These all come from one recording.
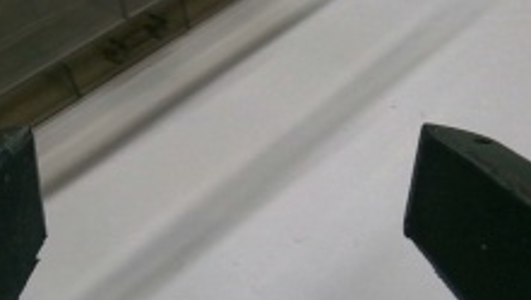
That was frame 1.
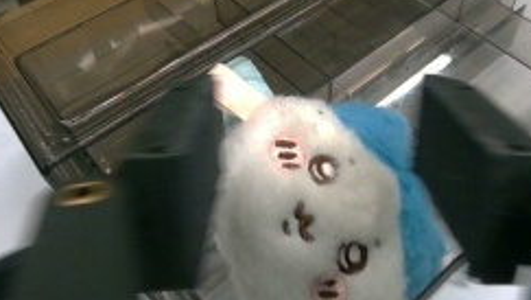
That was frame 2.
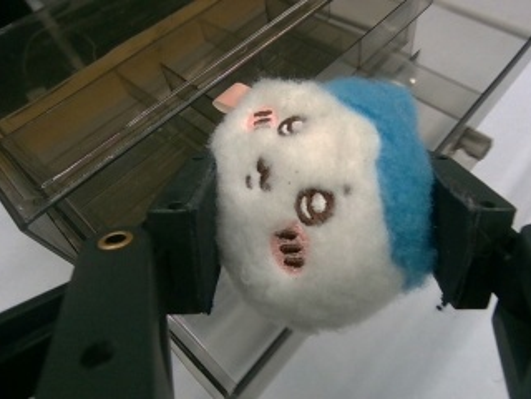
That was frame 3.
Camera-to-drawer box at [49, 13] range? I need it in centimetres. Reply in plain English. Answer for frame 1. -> Looks like 15.4 centimeters.
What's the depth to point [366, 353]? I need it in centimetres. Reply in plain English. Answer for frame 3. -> It's roughly 17.2 centimeters from the lens.
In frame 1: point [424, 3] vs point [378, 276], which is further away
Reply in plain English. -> Point [424, 3] lies farther out.
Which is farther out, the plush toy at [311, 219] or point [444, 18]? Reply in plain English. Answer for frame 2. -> That would be point [444, 18].
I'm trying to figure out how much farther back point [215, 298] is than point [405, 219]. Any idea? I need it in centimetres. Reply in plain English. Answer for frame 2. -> Just about 9.1 centimeters.
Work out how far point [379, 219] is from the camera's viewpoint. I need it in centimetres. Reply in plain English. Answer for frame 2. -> Approximately 10.9 centimeters.
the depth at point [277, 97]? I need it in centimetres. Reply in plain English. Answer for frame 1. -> The camera is 23.8 centimeters from point [277, 97].
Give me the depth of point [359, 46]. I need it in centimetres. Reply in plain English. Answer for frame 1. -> Roughly 25.9 centimeters from the viewpoint.
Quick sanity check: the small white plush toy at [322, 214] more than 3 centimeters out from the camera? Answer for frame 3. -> yes
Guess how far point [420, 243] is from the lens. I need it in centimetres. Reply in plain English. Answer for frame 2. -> Depth: 10.7 centimeters.
